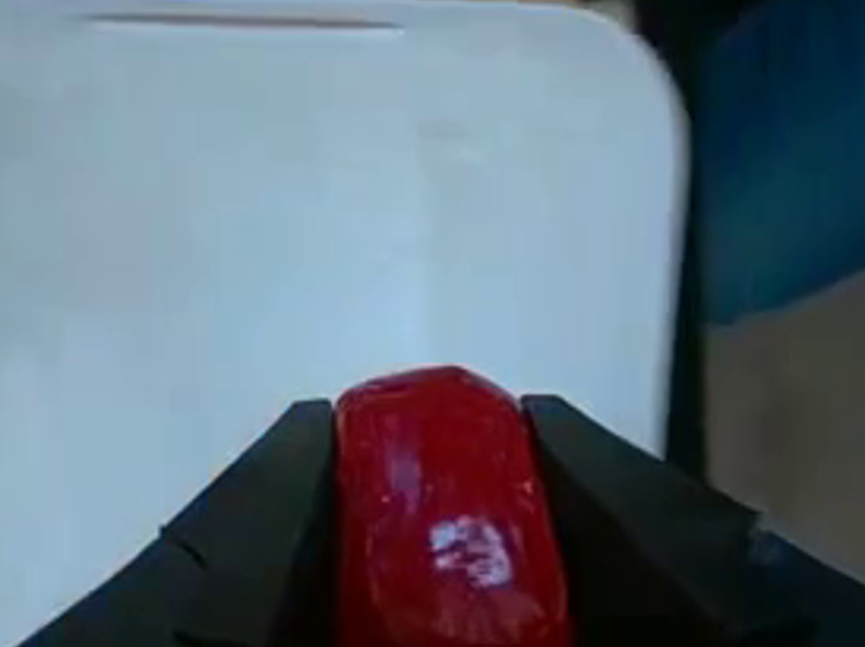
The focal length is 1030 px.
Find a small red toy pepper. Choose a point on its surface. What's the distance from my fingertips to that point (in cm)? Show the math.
Where the fingertips would meet: pixel (419, 465), depth ~ 11.0 cm
Small red toy pepper: pixel (446, 560), depth ~ 8.2 cm
Ahead = object depth - fingertip depth = 8.2 - 11.0 = -2.8 cm
Right of the fingertips ~ 0.0 cm
Down from the fingertips ~ 0.3 cm
Distance = sqrt(ahead**2 + right**2 + down**2) = sqrt((-2.8)**2 + 0.0**2 + 0.3**2) = 2.8 cm
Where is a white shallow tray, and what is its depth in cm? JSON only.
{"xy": [96, 276], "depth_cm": 22.9}
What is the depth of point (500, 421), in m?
0.094
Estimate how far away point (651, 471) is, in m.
0.086
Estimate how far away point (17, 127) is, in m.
0.217
